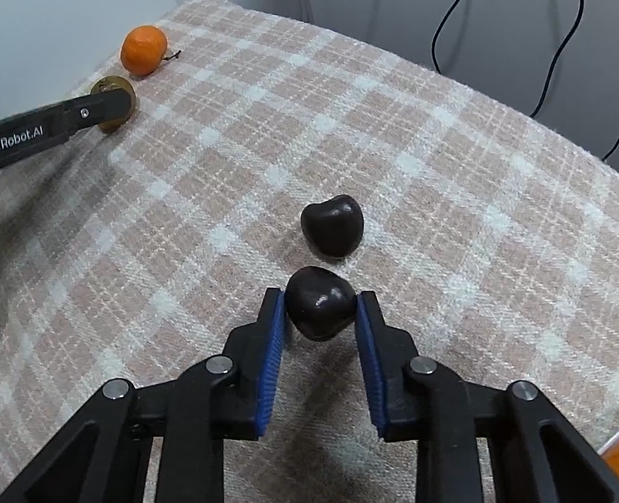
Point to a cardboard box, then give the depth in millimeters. This photo doesn't show any cardboard box.
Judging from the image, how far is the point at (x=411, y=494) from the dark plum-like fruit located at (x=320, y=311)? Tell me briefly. The point at (x=411, y=494) and the dark plum-like fruit located at (x=320, y=311) are 82 millimeters apart.
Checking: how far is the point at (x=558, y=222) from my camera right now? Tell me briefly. From the lens, the point at (x=558, y=222) is about 134 millimeters away.
